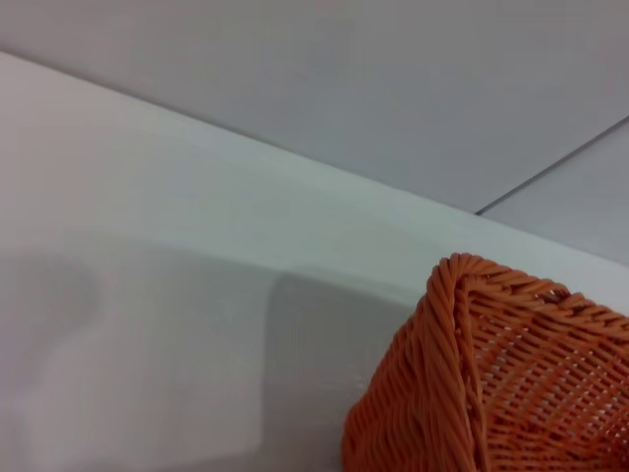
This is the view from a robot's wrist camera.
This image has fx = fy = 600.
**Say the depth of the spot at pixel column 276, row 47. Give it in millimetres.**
293 mm

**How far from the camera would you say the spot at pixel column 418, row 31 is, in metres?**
0.287 m

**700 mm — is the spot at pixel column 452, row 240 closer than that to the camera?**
Yes

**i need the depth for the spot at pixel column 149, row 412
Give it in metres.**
0.263 m

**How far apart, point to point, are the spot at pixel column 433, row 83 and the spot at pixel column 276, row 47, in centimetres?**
8.7 cm

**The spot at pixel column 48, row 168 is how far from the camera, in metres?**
0.289 m

